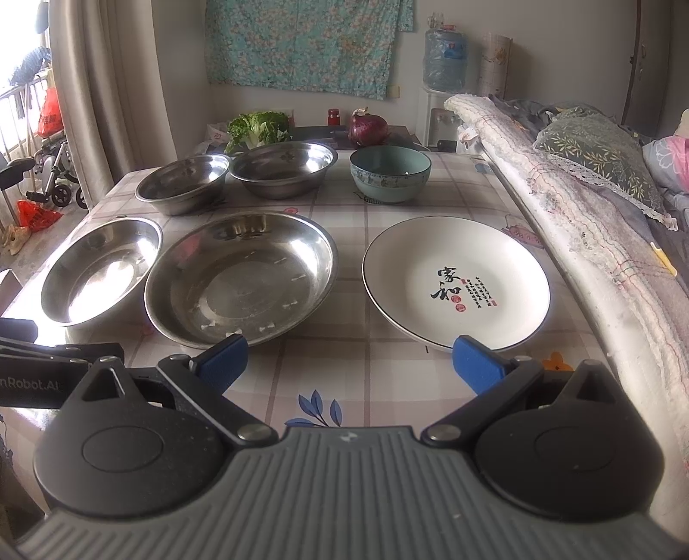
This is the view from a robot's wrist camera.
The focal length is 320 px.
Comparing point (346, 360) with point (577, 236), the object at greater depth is point (577, 236).
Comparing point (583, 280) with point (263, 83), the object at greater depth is point (263, 83).
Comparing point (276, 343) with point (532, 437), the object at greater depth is point (276, 343).
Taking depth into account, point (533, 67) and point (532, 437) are 243.9 centimeters apart.
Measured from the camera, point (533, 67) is 164.3 centimeters away.
